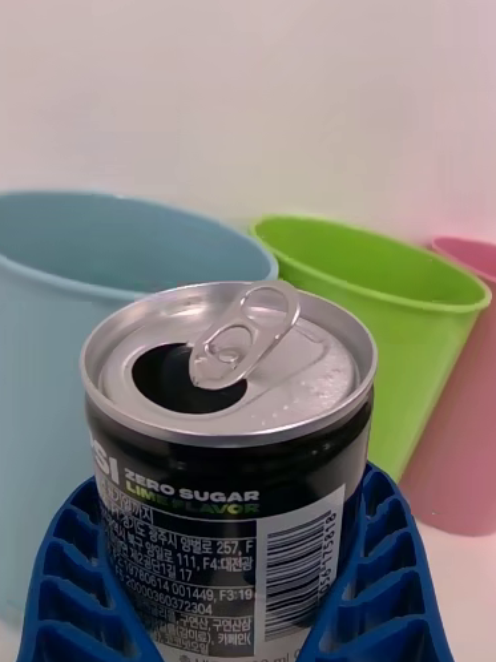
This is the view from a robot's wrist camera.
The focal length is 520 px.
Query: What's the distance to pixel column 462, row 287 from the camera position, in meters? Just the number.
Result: 0.367
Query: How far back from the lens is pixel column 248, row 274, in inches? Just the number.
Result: 11.9
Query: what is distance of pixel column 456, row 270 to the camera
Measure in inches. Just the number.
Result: 14.9
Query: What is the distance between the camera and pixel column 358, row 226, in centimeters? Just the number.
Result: 43.7
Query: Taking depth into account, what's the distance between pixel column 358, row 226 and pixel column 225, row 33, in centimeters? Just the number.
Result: 18.7
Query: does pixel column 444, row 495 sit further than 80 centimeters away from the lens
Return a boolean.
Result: false
